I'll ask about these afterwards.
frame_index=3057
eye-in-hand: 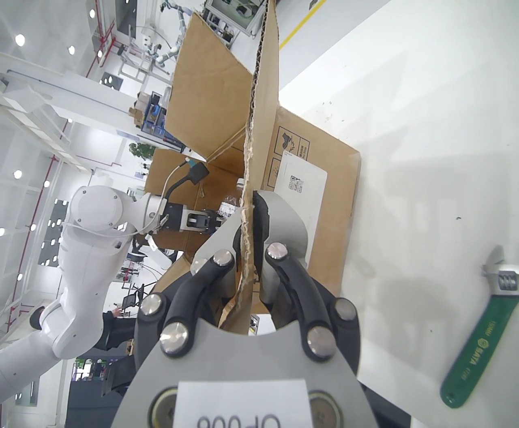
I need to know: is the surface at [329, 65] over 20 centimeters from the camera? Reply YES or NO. YES.
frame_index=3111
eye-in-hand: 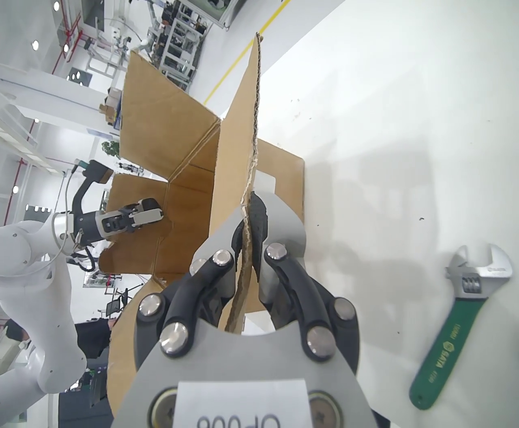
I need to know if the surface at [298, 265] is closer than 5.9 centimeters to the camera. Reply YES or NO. NO.
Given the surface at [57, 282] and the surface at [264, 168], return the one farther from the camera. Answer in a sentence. The more distant is the surface at [57, 282].
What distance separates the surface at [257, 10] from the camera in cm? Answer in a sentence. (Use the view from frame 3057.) I'd estimate 275.4 centimeters.
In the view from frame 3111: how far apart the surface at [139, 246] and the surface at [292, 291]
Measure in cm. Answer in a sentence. The distance is about 45.0 centimeters.
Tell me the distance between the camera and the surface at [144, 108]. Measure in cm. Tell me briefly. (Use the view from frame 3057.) 466.7 centimeters, roughly.
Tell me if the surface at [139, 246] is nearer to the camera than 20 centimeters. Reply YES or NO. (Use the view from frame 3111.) NO.
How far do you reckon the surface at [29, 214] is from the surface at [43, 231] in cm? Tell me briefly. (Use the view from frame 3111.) About 702.8 centimeters, straight-line.
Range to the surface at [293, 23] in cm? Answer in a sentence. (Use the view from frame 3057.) I'd say 200.7 centimeters.
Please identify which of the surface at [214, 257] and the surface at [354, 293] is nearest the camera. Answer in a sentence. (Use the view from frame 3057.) That would be the surface at [214, 257].
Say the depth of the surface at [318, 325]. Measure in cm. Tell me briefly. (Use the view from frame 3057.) Maybe 6.1 centimeters.
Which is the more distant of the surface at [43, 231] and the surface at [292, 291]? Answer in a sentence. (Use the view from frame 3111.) The surface at [43, 231], it's more distant.
